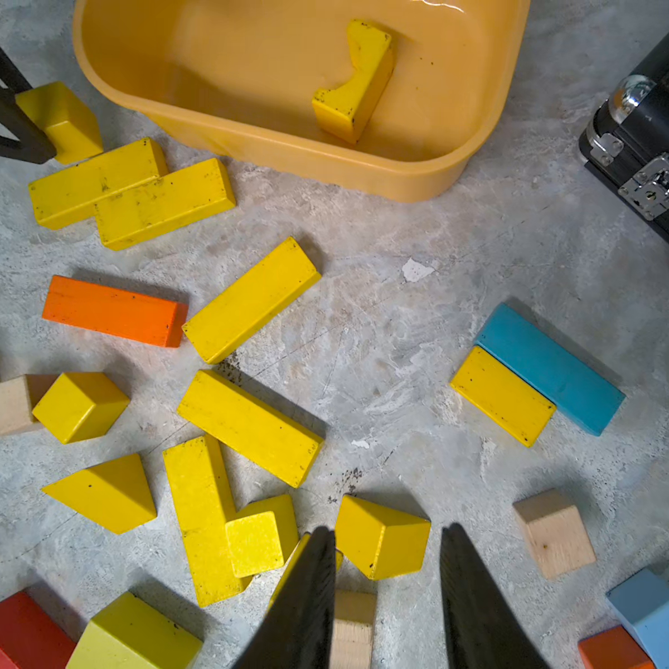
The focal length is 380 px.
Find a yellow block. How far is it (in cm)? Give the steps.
Location: (278, 280)
Edges: (195, 348), (306, 256)
Size in pixels = √((306 − 195)² + (348 − 256)²) = 144 px
Physical size ≈ 8.9 cm
Distance = focal length × physical size / size in pixels = 380 × 8.9 / 144 = 23.5 cm
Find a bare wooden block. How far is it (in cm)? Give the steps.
Location: (549, 519)
Edges: (526, 543), (582, 521)
Size in pixels = √((582 − 526)² + (543 − 521)²) = 60 px
Physical size ≈ 3.2 cm
Distance = focal length × physical size / size in pixels = 380 × 3.2 / 60 = 20.3 cm
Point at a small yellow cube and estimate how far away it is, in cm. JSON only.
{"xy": [81, 405], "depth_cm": 22.6}
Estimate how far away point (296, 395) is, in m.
0.247
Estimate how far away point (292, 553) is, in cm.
22.4
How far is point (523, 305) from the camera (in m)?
0.248
